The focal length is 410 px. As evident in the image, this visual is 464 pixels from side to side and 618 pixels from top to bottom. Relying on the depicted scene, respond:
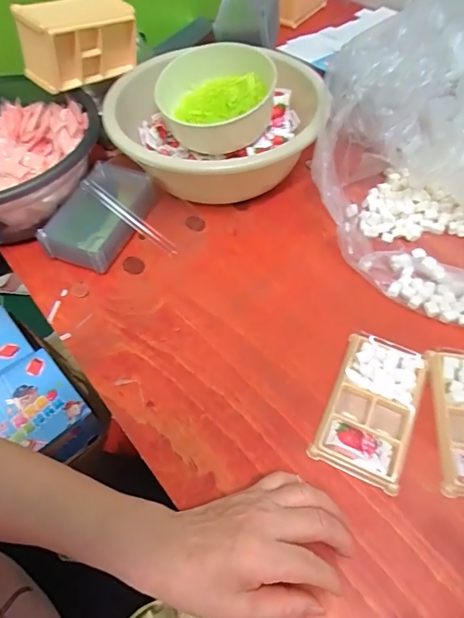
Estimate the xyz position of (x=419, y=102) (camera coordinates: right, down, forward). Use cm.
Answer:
(22.3, -24.6, 48.1)

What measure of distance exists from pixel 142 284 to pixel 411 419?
320mm

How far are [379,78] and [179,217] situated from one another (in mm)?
288

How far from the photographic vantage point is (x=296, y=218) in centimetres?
53.6

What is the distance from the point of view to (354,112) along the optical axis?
49.6cm

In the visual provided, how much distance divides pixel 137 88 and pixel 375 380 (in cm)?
49.5

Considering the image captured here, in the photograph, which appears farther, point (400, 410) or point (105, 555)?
point (400, 410)

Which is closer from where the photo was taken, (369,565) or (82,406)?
(369,565)

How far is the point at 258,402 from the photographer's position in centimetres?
39.9

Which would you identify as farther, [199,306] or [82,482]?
[199,306]

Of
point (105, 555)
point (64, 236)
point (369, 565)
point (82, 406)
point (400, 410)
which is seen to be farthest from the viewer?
point (82, 406)

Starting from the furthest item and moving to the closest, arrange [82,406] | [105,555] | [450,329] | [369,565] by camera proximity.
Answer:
[82,406] > [450,329] > [369,565] > [105,555]

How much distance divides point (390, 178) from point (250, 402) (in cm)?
36.5

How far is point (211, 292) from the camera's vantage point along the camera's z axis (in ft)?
1.57

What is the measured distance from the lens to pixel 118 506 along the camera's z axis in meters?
0.31

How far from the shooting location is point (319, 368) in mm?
416

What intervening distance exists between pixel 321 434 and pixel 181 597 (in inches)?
6.69

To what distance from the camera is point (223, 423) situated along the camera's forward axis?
387 mm

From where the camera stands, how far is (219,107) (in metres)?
0.60

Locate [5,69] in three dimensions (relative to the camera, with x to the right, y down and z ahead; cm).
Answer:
(-29.4, -31.1, 53.0)

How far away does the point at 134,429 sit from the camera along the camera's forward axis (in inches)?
15.44

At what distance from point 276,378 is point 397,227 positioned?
0.833 ft

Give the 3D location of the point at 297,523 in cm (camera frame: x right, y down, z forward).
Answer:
(4.6, 15.2, 28.8)
